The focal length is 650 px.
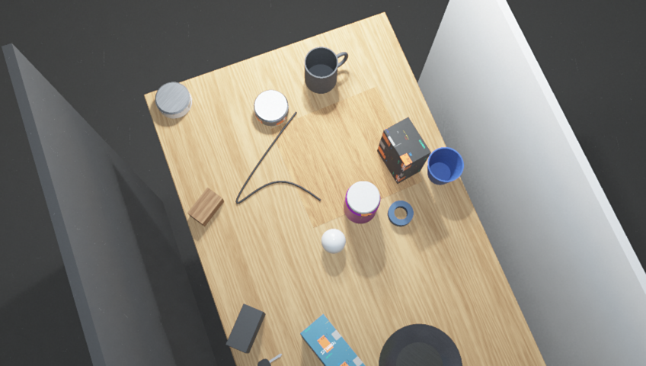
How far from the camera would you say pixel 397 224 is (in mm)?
1519

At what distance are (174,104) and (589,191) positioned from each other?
38.38 inches

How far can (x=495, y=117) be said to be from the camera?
177.1cm

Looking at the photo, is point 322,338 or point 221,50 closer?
point 322,338

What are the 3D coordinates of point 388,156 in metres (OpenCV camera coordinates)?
(0.153, -0.061, 1.507)

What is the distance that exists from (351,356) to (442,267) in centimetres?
41.8

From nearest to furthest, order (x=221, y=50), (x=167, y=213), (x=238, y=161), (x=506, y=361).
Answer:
(x=506, y=361)
(x=238, y=161)
(x=167, y=213)
(x=221, y=50)

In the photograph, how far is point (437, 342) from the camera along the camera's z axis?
4.787 feet

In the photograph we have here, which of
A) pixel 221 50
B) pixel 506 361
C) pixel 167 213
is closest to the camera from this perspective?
pixel 506 361

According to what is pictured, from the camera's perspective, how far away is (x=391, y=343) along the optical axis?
4.763 ft

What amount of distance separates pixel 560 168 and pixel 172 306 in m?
1.133

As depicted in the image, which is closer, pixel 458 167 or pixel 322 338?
pixel 322 338

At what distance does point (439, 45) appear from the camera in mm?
1981

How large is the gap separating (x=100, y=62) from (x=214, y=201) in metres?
1.419

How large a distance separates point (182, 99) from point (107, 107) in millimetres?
1158

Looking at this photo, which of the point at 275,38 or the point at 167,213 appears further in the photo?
the point at 275,38

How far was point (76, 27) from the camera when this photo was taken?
269.0 centimetres

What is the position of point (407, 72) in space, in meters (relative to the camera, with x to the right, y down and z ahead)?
(0.214, -0.278, 1.639)

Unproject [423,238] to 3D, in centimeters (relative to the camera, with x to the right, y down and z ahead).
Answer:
(23.6, 13.0, 153.0)

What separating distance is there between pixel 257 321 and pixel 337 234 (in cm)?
26.2

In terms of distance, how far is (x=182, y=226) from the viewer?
248.2cm

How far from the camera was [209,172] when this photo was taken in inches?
61.52

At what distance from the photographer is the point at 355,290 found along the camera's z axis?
4.907ft
